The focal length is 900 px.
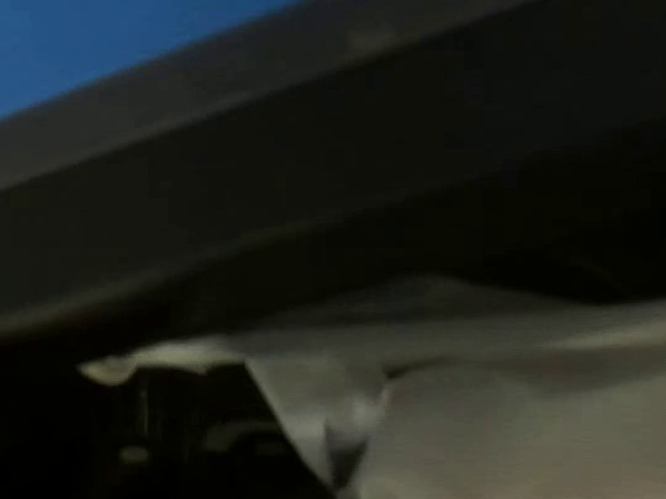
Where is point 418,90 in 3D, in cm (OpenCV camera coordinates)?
(0.7, -1.3, 7.8)

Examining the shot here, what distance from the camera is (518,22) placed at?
0.252 ft

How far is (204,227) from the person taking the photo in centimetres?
8.1

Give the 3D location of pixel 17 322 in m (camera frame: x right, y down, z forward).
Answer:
(-0.031, 0.007, 0.085)

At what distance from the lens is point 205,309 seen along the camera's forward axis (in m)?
0.086

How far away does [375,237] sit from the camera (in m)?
0.080

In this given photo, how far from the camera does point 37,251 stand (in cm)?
8.5

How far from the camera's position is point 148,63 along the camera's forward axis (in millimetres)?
86

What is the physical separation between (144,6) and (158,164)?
0.055 ft

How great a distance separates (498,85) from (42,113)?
0.144ft

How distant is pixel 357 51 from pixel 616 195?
2.4cm

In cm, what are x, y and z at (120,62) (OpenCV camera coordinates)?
(-2.1, -1.8, 8.7)

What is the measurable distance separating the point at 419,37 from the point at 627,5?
0.015 metres

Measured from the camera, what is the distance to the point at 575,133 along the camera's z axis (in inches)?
2.90

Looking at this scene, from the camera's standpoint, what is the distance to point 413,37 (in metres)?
0.079

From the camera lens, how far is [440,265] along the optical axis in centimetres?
8.3
